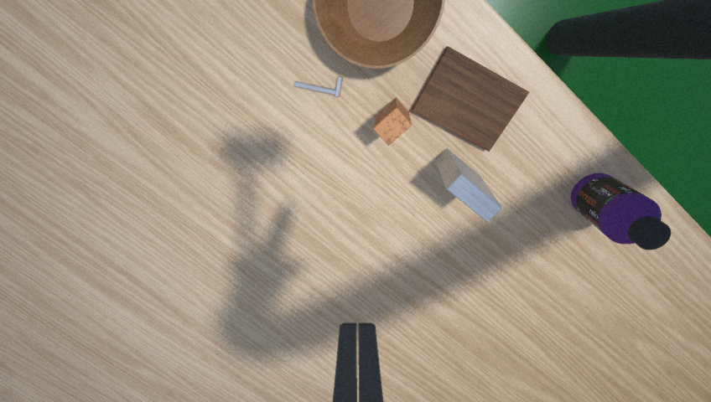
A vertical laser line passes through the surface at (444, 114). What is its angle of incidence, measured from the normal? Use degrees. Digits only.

0

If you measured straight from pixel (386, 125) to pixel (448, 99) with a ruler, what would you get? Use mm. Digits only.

101

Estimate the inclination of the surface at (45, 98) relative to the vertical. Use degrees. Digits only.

90

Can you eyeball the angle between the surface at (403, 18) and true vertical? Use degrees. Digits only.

90

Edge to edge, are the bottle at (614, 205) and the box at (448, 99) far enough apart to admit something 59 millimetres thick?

Yes

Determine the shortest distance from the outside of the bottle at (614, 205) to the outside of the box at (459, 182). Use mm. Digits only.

114

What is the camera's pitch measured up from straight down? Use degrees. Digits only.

23

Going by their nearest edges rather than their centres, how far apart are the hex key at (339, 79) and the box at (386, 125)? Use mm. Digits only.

48

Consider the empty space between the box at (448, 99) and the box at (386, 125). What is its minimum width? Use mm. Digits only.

5

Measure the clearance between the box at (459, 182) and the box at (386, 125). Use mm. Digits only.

64

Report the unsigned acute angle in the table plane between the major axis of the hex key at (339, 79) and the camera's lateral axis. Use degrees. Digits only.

11

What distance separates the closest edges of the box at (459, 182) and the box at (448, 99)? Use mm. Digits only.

21

